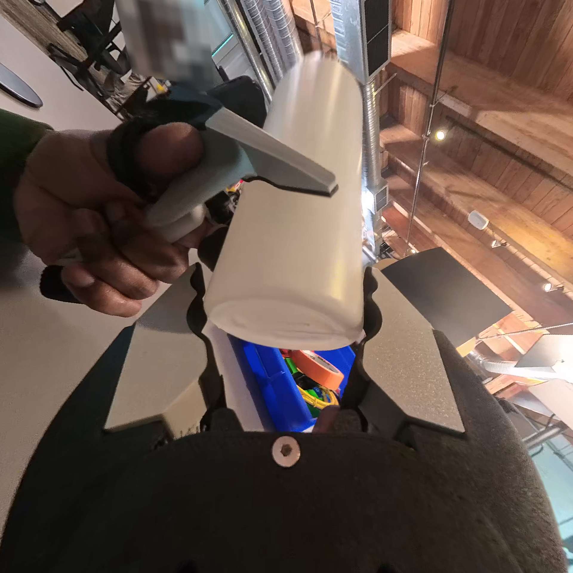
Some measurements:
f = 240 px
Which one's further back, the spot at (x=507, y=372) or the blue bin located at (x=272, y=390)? The spot at (x=507, y=372) is deeper.
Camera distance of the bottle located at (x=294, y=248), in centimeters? It's roughly 8.6 cm from the lens.
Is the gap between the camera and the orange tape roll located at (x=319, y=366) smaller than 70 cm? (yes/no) yes
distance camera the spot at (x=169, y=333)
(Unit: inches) 3.3 in from the camera.
